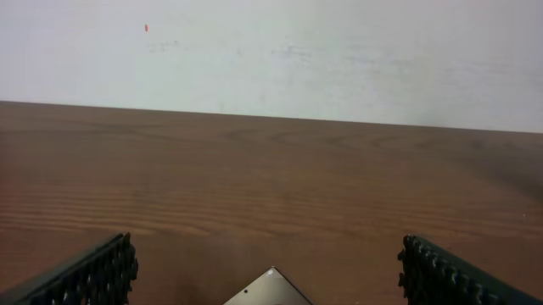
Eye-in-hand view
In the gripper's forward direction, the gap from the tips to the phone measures 10.2 centimeters.
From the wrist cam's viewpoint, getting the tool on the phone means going down.
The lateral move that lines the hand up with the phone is 0.3 centimeters to the left.
